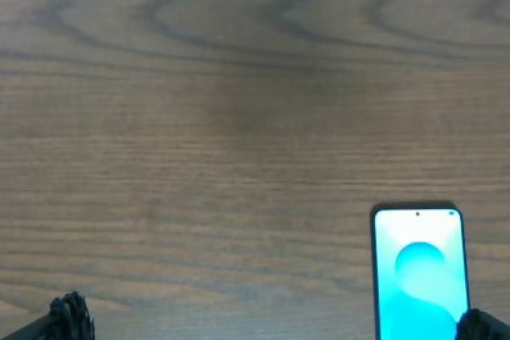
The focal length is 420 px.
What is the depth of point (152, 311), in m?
0.326
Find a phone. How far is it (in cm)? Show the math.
Position in the image: (419, 257)
Edge pixels: (376, 309), (468, 305)
Span in the image = sqrt((468 - 376)^2 + (309 - 305)^2) = 92 px
True span ≈ 7.4 cm
Distance from the camera = focal length * true span / span in the image = 420 * 7.4 / 92 = 33.8 cm
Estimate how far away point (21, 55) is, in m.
0.356
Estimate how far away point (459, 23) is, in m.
0.382
